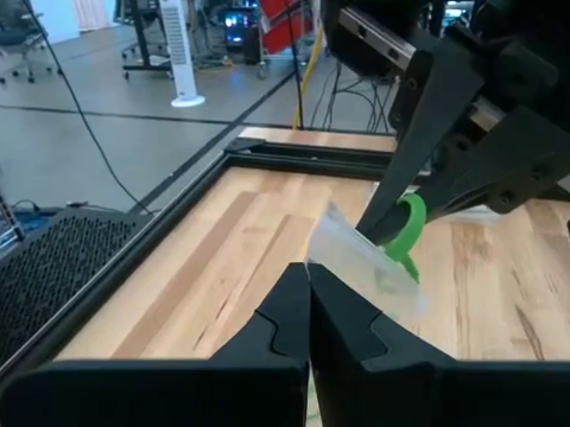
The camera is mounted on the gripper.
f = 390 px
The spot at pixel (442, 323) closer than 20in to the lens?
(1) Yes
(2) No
1
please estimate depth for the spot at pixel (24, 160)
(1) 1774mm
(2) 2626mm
2
